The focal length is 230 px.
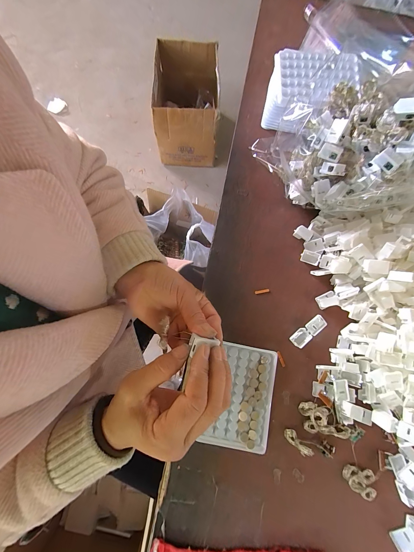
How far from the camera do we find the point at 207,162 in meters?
1.152

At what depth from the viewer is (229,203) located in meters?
0.380

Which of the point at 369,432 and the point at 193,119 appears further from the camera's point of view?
the point at 193,119

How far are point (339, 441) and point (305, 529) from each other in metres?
0.114

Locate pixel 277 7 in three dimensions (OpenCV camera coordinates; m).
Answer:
(0.145, -0.548, 0.469)

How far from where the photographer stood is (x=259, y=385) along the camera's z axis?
0.313 m

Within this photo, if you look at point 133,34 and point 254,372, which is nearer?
point 254,372

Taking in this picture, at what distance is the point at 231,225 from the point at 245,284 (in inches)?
3.86

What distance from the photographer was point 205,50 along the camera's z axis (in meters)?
0.979

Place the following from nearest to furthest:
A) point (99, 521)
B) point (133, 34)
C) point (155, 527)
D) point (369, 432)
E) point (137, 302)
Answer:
point (137, 302)
point (155, 527)
point (369, 432)
point (99, 521)
point (133, 34)

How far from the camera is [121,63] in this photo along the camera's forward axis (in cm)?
126.8

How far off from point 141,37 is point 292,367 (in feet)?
5.918

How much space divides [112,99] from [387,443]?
174.7 centimetres

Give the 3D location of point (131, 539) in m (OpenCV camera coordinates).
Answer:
(-0.249, 0.873, 0.760)

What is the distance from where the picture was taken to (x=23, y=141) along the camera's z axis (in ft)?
0.573

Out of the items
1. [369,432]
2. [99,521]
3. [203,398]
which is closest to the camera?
[203,398]

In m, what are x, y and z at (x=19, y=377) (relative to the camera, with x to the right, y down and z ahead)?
(-0.130, 0.070, 0.159)

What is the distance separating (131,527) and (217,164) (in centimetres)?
159.3

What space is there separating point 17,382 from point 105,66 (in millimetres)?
1745

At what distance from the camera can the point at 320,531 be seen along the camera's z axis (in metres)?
0.291

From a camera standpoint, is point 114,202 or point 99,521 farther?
point 99,521

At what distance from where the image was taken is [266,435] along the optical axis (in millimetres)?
307

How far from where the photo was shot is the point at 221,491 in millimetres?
293
